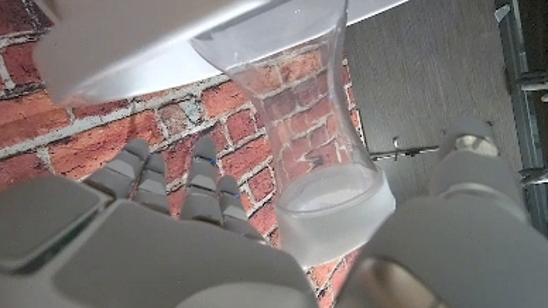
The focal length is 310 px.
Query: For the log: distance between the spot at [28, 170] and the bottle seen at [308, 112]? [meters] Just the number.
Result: 0.437
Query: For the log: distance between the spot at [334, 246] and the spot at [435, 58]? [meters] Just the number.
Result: 1.903
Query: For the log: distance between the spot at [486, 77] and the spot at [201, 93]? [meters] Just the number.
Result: 1.672
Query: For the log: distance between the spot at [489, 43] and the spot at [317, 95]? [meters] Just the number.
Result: 1.908
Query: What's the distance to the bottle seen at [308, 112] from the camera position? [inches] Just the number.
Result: 6.3
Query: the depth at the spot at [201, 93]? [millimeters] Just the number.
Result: 626
